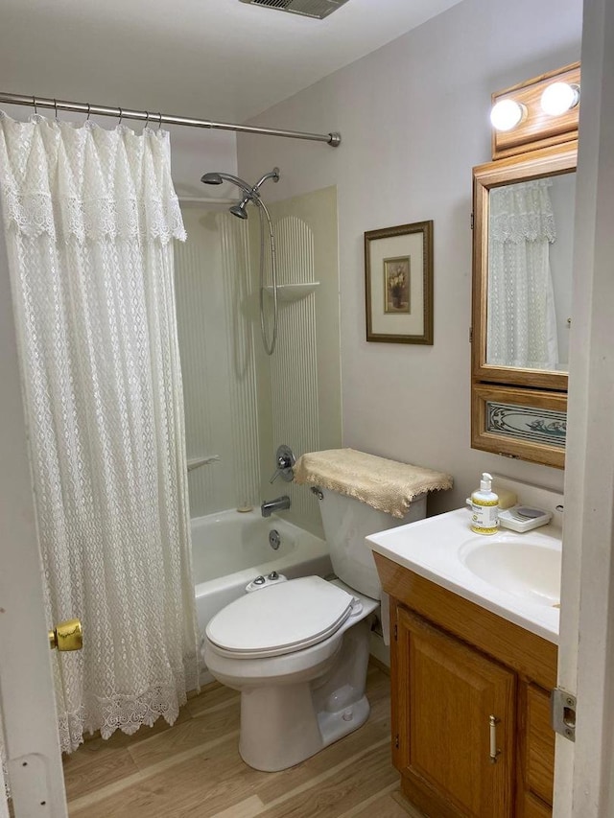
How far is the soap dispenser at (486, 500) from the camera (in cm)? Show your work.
Edges: (484, 472), (484, 534)
Actual span: about 17.7 cm
Apparent span = 534 - 472 = 62 px
Focal length: about 620 px
Depth = focal length * actual span / apparent span = 620 * 17.7 / 62 = 177.0 cm
